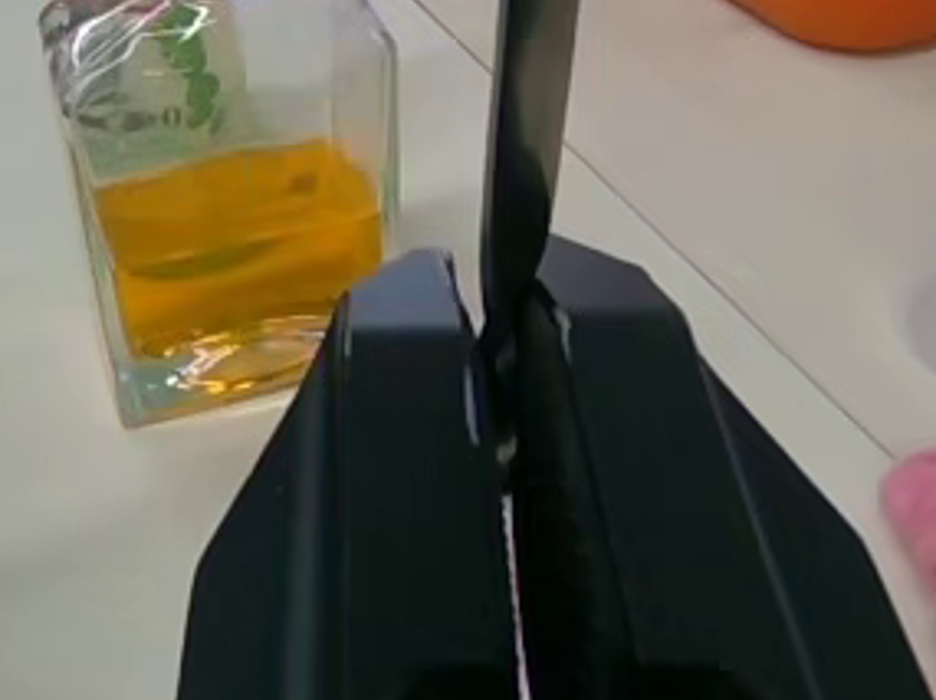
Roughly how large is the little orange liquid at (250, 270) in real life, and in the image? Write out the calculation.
Real span ≈ 7.6 cm
Edge pixels: (120, 299), (383, 242)
Span in pixels = sqrt((383 - 120)^2 + (299 - 242)^2) = 269 px
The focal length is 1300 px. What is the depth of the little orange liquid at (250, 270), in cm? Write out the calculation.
Distance from the camera = focal length * real span / span in pixels = 1300 * 7.6 / 269 = 36.7 cm
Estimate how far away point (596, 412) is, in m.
0.070
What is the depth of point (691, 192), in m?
0.471
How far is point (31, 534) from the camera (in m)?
0.348
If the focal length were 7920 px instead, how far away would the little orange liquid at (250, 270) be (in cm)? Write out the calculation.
Distance from the camera = focal length * real span / span in pixels = 7920 * 7.6 / 269 = 223.8 cm
